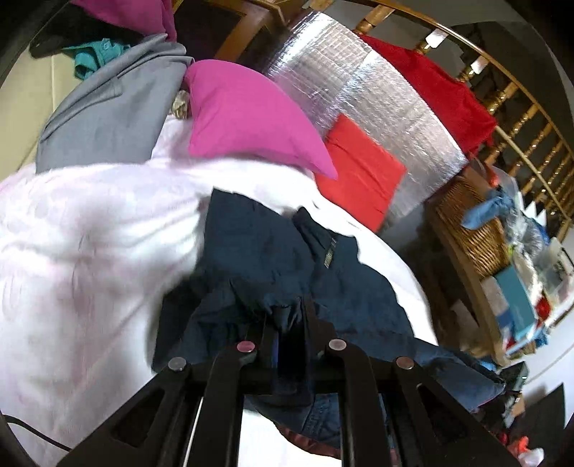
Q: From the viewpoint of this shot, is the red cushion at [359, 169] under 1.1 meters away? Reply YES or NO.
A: YES
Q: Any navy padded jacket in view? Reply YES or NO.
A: YES
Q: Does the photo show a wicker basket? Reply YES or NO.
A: YES
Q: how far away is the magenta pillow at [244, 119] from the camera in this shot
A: 0.329 meters
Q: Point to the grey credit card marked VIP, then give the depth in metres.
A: not in view
